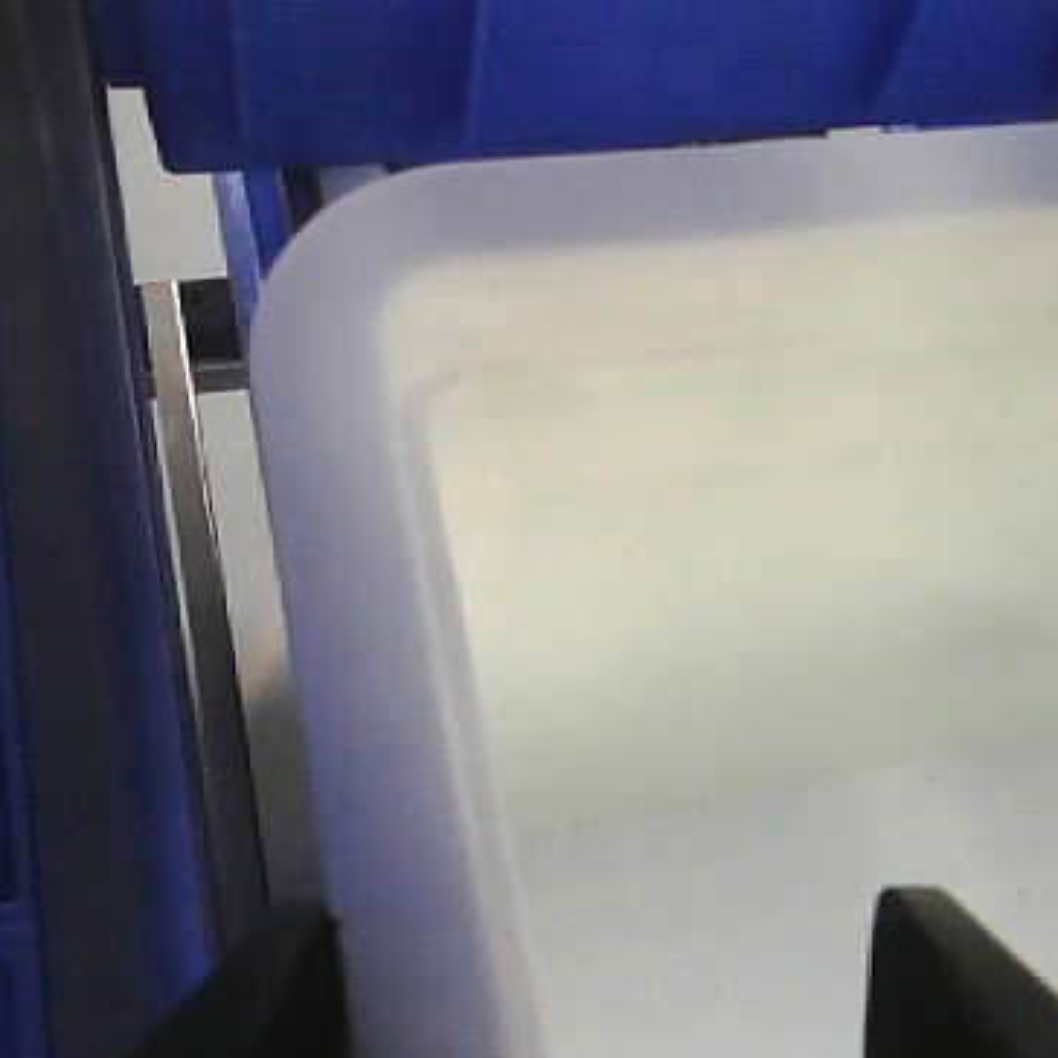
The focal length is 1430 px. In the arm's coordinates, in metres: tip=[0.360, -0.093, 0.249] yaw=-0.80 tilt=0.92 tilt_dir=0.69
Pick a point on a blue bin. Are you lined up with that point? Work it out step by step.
Blue bin: pixel (260, 85)
Going straight down, the gripper lands at: (598, 1034)
Gap right in the image ~ -0.082 m
Gap up in the image ~ 0.318 m
Image right, in the arm's axes = (cos(yaw), sin(yaw)) = (cos(-0.80), sin(-0.80)) = (0.697, -0.717)
Image up, in the arm's axes = (-sin(yaw), cos(yaw)) = (0.717, 0.697)
Move = gap right * image right + gap up * image up = -0.082 * (0.697, -0.717) + 0.318 * (0.717, 0.697) = (0.171, 0.280) m
Goal = tip + move = (0.360, -0.093) + (0.171, 0.280) = (0.531, 0.187) m
Length of the move = sqrt(0.171**2 + 0.280**2) = 0.328 m
Lined up (within 0.02 m)? 0.328 >= 0.02, so no
